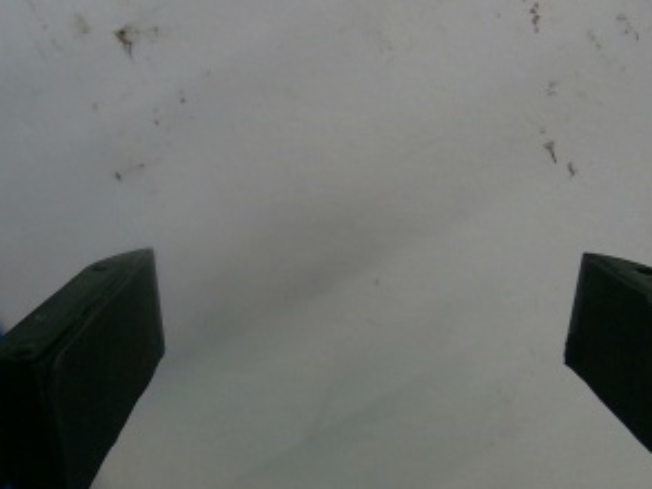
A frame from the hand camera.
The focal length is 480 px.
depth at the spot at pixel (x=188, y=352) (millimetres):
162
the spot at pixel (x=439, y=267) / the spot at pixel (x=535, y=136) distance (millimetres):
55
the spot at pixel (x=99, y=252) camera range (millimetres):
156
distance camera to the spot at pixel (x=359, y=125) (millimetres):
159
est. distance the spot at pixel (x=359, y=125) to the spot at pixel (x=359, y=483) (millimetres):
126
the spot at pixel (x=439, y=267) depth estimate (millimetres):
168
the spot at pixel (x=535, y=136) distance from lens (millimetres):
166
